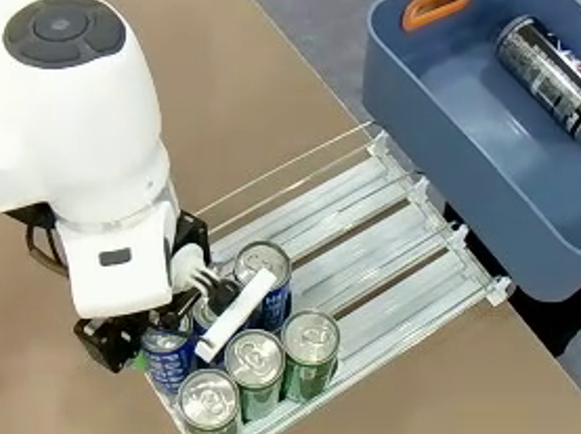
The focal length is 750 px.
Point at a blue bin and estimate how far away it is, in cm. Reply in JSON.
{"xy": [579, 202], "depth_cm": 66.5}
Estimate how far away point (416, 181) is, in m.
0.903
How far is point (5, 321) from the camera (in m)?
0.738
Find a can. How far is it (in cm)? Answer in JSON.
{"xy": [533, 55], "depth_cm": 68.0}
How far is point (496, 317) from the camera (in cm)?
83.7
